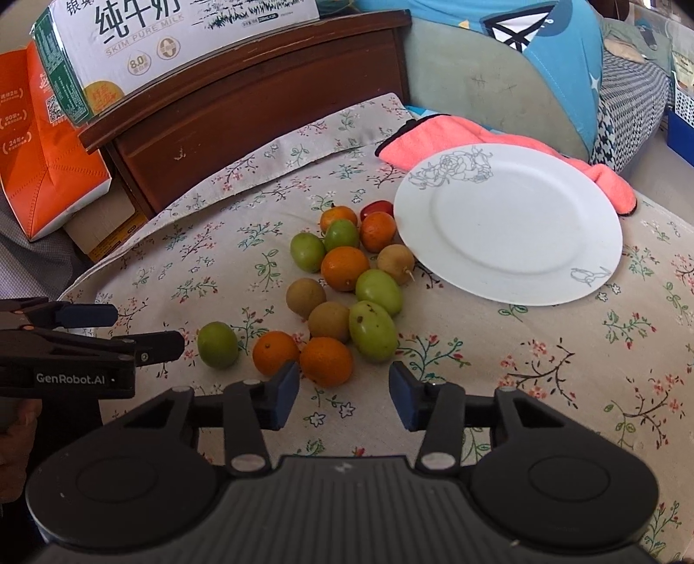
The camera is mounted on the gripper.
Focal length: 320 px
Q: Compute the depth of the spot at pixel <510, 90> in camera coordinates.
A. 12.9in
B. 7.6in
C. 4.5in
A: A
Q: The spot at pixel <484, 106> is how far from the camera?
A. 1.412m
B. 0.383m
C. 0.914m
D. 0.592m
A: B
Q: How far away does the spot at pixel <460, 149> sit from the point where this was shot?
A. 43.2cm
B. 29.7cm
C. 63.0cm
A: B
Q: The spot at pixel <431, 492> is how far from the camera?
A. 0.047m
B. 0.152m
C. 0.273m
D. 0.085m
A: A
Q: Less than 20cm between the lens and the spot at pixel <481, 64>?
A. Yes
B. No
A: B
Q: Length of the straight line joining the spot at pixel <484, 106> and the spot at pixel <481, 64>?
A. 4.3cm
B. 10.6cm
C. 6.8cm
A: C
